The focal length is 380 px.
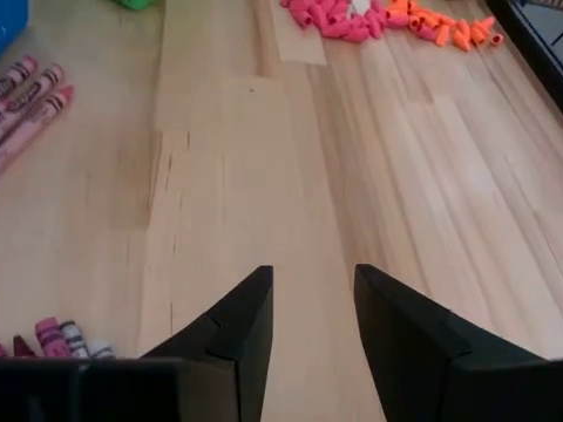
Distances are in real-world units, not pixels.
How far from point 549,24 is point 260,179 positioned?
3.10 meters

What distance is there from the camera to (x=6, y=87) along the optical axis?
0.731 ft

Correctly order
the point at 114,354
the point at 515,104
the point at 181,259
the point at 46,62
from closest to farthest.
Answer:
1. the point at 114,354
2. the point at 181,259
3. the point at 46,62
4. the point at 515,104

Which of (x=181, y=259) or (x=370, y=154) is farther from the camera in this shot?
(x=370, y=154)

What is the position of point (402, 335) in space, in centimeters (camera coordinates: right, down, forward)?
(2.4, 2.4, 7.4)

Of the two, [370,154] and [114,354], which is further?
[370,154]

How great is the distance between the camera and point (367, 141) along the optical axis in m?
0.28

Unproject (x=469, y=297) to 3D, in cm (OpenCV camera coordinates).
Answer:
(11.5, 5.3, 23.0)

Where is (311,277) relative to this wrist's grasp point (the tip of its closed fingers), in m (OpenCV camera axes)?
(0.006, 0.018, 0.102)

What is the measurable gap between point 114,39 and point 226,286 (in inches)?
8.10

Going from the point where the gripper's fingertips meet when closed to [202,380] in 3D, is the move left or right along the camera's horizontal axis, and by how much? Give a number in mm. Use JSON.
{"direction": "left", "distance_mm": 20}

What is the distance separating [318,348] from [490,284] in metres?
0.13

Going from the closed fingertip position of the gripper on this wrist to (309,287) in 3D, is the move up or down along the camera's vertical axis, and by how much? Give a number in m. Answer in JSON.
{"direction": "down", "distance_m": 0.023}

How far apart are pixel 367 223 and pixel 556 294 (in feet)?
0.45

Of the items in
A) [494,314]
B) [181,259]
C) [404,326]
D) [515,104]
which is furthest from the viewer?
[515,104]

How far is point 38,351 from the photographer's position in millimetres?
161

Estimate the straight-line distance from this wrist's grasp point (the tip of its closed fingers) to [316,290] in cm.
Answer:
10.2

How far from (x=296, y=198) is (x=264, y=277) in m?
0.14

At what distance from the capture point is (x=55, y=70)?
24.0cm

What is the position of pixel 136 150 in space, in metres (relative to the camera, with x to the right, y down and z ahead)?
(-0.087, -0.036, 0.229)

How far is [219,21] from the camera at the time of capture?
320 millimetres

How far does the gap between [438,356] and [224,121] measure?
225mm

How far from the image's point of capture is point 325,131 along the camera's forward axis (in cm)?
27.8

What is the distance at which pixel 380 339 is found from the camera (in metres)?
0.09

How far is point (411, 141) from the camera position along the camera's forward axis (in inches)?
11.66

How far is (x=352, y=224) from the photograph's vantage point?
23.8 cm

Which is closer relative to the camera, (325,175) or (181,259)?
(181,259)
